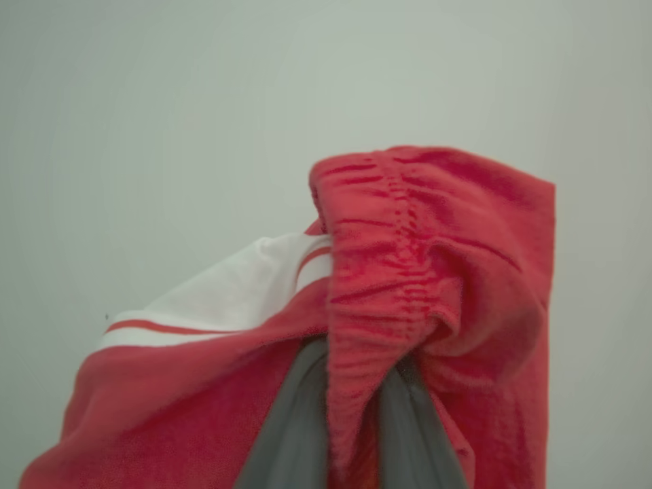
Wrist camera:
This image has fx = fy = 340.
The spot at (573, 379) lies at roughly 50.1 cm from the camera.
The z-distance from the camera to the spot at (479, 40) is 47.3 cm.
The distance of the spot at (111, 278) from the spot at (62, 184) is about 12.3 cm.
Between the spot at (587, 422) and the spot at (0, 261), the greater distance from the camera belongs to the spot at (587, 422).
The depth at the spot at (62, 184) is 42.4 cm.
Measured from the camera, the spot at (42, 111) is 41.5 cm away.
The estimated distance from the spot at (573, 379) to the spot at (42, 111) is 84.0 cm.
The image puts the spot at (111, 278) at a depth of 43.9 cm.
